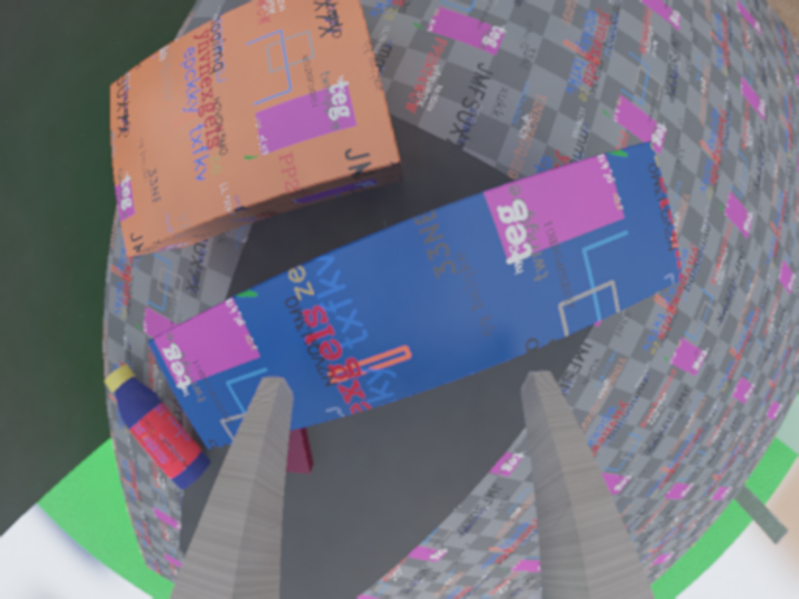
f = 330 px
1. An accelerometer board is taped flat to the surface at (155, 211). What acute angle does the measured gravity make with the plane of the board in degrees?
90
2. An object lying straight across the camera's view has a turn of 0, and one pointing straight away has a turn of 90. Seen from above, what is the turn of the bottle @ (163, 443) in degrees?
56
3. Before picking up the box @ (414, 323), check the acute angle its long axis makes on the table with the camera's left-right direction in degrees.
22
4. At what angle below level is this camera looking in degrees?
77
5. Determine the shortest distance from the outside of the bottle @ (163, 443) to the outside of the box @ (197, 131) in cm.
13.3
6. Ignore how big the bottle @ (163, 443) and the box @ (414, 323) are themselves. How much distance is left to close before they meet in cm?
11.8
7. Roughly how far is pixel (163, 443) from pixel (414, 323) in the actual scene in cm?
26.4
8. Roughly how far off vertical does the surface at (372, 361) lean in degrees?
90
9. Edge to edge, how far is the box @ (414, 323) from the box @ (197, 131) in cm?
2.6
